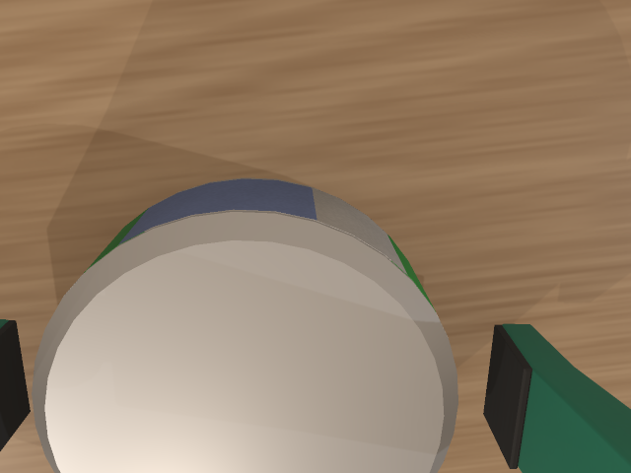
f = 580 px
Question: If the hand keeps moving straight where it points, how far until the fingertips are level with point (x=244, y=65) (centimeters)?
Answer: That'd be 1.4 centimeters.

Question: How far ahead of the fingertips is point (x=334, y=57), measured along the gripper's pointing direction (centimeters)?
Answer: It's 1.4 centimeters.

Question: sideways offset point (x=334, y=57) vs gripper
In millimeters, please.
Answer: Approximately 17 millimeters to the right.

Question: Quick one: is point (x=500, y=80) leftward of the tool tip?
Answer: Nope

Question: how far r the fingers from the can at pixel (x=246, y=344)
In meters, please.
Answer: 0.027 meters from the fingertips.

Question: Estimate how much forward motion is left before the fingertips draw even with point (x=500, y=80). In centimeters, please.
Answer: 1.6 centimeters in the pointing direction.

